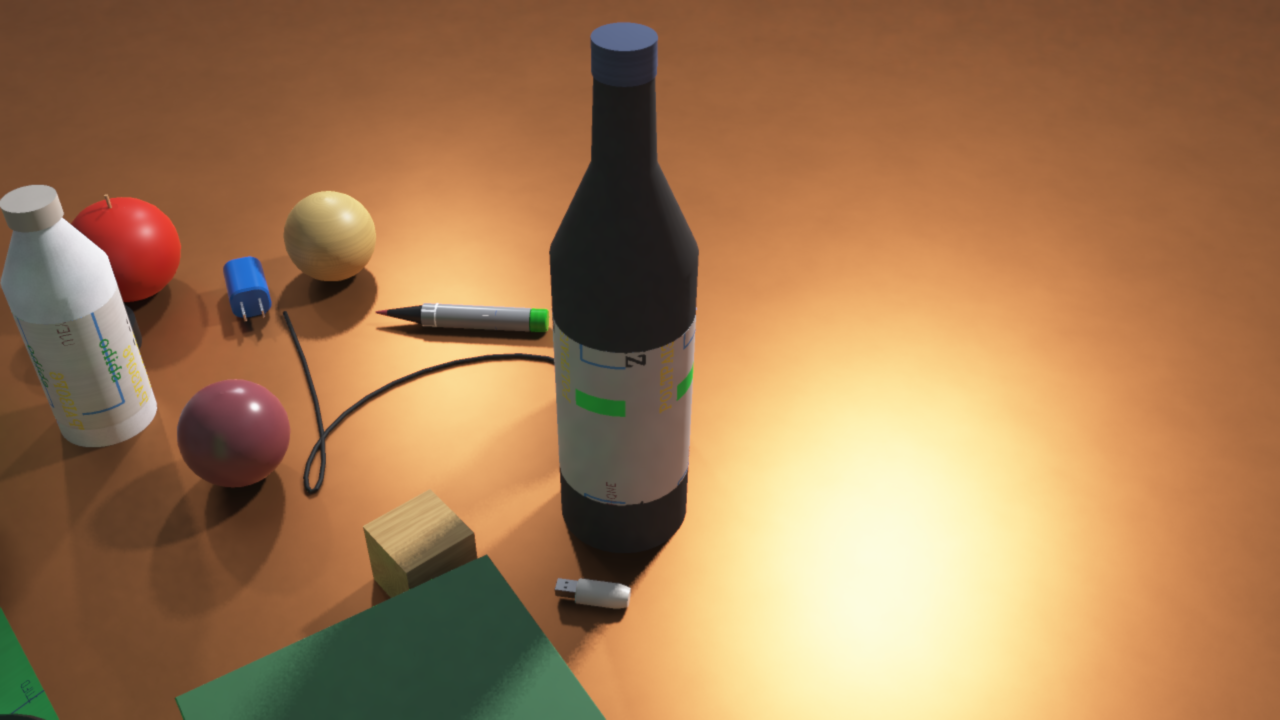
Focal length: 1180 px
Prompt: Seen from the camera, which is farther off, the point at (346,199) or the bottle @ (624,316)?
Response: The point at (346,199) is deeper.

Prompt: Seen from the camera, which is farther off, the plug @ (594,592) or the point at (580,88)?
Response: The point at (580,88) is deeper.

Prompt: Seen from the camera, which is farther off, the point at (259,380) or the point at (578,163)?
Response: The point at (578,163) is deeper.

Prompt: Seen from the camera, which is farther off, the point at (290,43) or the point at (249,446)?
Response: The point at (290,43) is deeper.

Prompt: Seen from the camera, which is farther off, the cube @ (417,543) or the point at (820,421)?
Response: The point at (820,421) is deeper.

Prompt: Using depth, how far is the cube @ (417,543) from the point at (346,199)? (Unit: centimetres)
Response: That's roughly 33.1 centimetres.

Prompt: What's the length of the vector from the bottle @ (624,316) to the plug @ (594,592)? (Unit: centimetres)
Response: Straight line: 16.7 centimetres.

